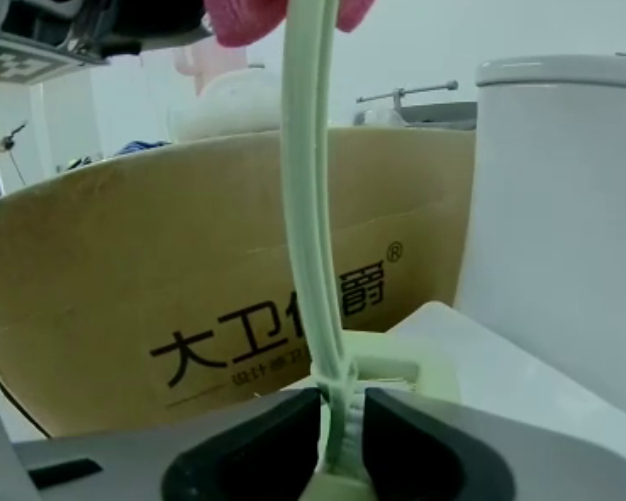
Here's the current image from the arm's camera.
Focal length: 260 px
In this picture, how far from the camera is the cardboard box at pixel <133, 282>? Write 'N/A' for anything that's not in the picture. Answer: approximately 254 millimetres
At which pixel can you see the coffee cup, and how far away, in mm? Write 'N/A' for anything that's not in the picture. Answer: N/A
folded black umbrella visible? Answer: no
